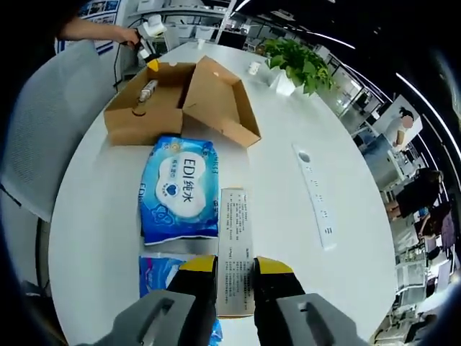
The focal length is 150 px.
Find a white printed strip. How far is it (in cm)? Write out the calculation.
Position in the image: (235, 238)
Opposite edges: (217, 253), (253, 253)
Size in the image = 253 - 217 = 36 px
True size: about 2.7 cm
Distance = focal length * true size / size in the image = 150 * 2.7 / 36 = 11.2 cm
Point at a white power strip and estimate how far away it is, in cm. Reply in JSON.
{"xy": [317, 201], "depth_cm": 33.5}
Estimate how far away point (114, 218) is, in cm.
18.1
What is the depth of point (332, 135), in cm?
59.0
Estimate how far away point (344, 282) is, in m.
0.246
